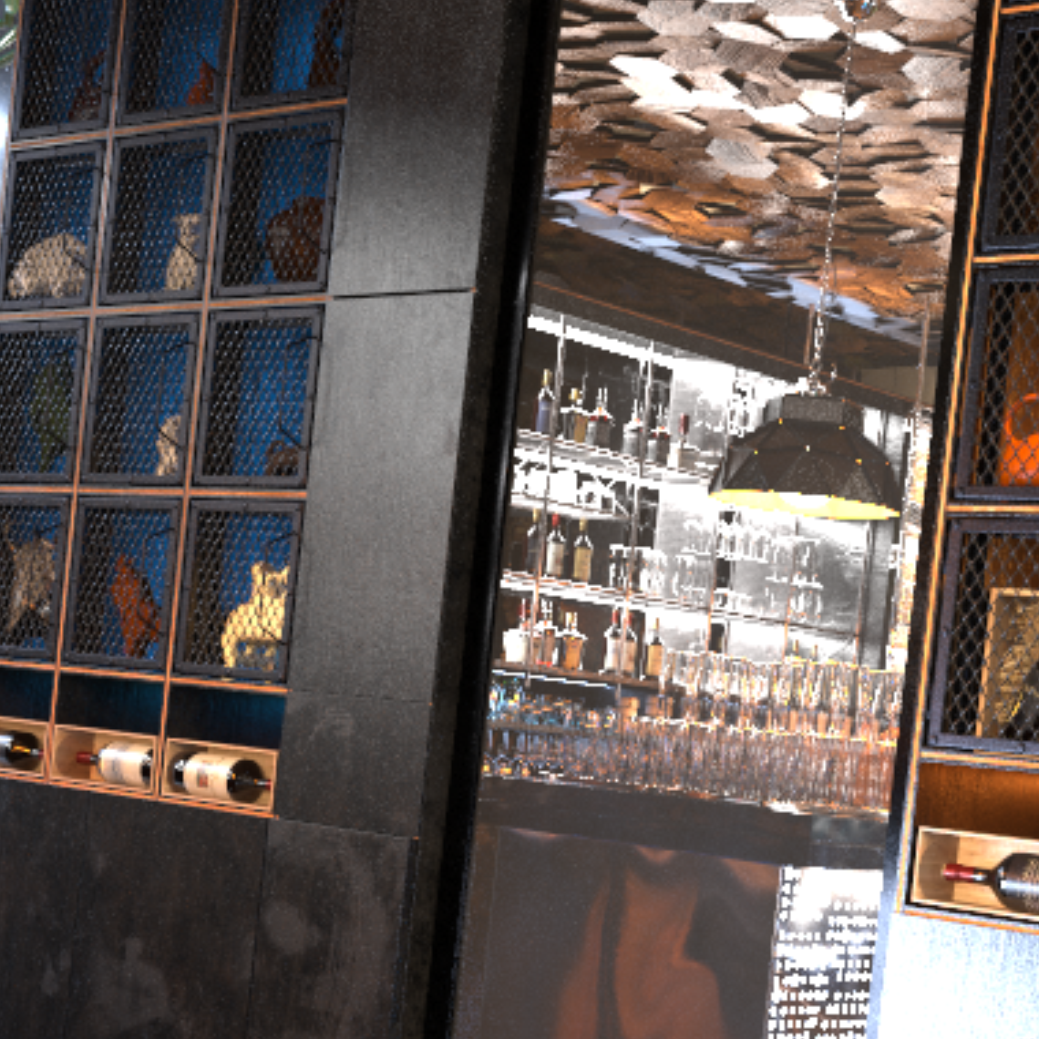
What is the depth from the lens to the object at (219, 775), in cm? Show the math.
Opposite edges: (165, 767), (273, 779)
Actual size across the view ≈ 24.8 cm
Apparent size = √((273 - 165)² + (779 - 767)²) = 109 px
Focal length ≈ 2420 px
Distance from the camera = focal length × actual size / apparent size = 2420 × 24.8 / 109 = 550.6 cm
